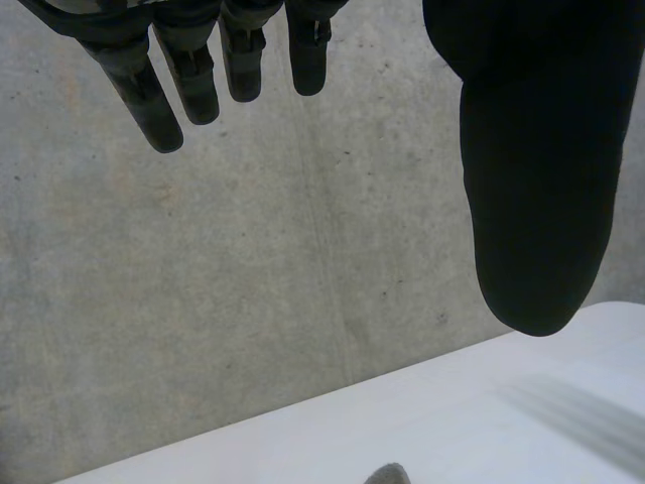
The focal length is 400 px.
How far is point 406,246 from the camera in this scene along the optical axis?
30.28 inches

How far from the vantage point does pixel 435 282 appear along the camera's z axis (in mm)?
790

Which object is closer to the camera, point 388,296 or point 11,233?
point 11,233

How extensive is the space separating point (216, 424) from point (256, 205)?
0.386 meters

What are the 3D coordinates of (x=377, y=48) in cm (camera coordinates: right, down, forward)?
(10.0, -36.5, 73.2)

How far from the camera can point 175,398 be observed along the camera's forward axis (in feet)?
2.176

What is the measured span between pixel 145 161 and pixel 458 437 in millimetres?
619

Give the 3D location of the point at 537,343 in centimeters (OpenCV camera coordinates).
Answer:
(41.9, 19.2, 76.8)

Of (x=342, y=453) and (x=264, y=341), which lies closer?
(x=342, y=453)

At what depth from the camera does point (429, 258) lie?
0.784 meters

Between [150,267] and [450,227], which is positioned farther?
[450,227]

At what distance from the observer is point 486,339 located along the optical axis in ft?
2.717

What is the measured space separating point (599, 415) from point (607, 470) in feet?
0.340

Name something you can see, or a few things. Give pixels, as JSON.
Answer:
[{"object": "towel", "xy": [388, 474]}]

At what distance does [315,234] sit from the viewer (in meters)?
0.718

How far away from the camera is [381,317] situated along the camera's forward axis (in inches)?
29.94

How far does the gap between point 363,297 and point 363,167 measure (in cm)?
24.4

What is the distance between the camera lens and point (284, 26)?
2.255 feet
